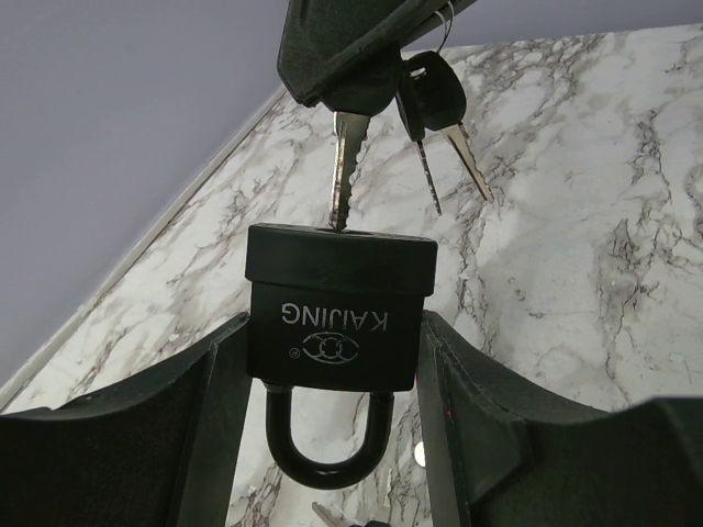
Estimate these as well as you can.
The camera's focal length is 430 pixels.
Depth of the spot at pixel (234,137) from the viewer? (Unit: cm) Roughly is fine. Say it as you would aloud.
Sixty-five centimetres.
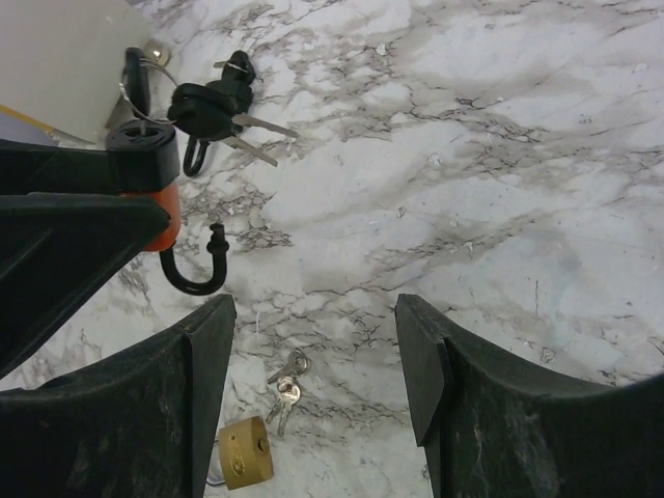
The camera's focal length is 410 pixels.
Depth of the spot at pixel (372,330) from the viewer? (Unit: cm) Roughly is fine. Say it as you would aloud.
Thirty centimetres.
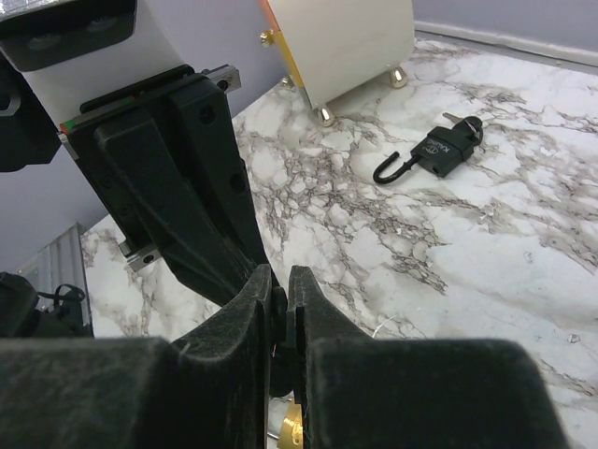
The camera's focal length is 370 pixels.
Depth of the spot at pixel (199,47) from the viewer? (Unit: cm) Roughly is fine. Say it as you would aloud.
Sixty-seven centimetres.
